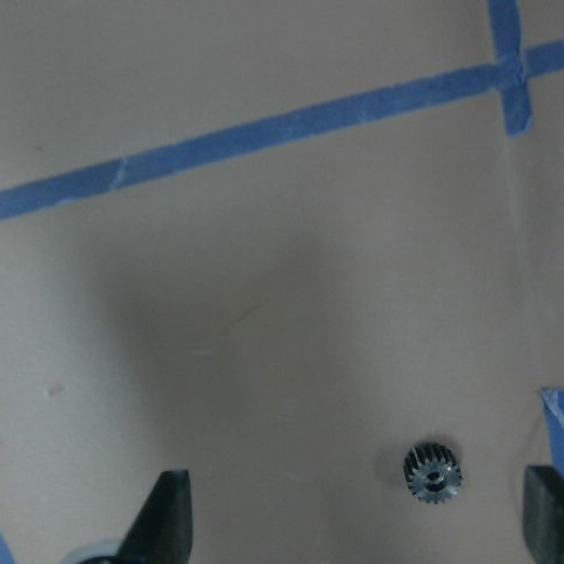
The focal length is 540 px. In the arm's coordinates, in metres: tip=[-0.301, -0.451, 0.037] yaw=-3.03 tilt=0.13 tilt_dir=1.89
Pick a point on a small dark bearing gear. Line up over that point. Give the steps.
Small dark bearing gear: at (431, 469)
Spot straight below the gripper: (339, 394)
Gap right in the image: about 0.036 m
Gap up in the image: about -0.029 m
Image right, in the arm's axes = (cos(yaw), sin(yaw)) = (cos(-3.03), sin(-3.03)) = (-0.994, -0.111)
Image up, in the arm's axes = (-sin(yaw), cos(yaw)) = (0.111, -0.994)
Move = gap right * image right + gap up * image up = 0.036 * (-0.994, -0.111) + (-0.029) * (0.111, -0.994) = (-0.039, 0.025) m
New position = tip + move = (-0.301, -0.451) + (-0.039, 0.025) = (-0.340, -0.426) m
Length of the move = sqrt((-0.039)^2 + 0.025^2) = 0.046 m
Lined up before moving (within 0.02 m)? 0.046 >= 0.02, so no
